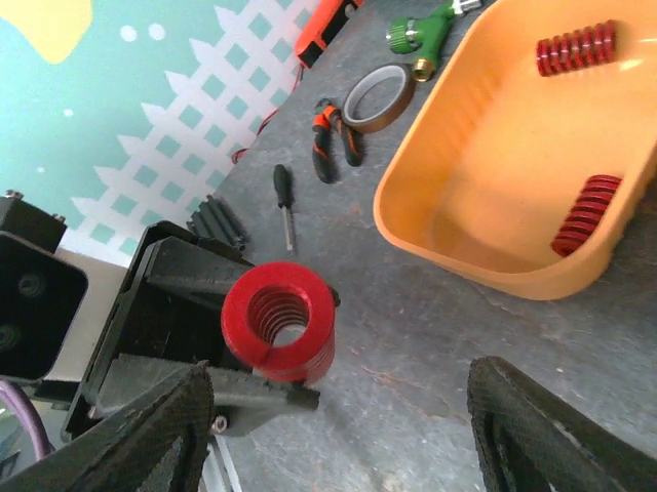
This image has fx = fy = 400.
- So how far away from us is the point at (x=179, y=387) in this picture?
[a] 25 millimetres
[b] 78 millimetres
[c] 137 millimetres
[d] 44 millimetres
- b
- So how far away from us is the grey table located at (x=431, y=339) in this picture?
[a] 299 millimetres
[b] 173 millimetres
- a
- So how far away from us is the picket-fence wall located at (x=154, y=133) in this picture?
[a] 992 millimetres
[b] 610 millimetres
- b
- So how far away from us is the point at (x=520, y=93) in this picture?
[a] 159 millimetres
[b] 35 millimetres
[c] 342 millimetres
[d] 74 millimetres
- c
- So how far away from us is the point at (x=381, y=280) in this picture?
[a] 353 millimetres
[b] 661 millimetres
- a
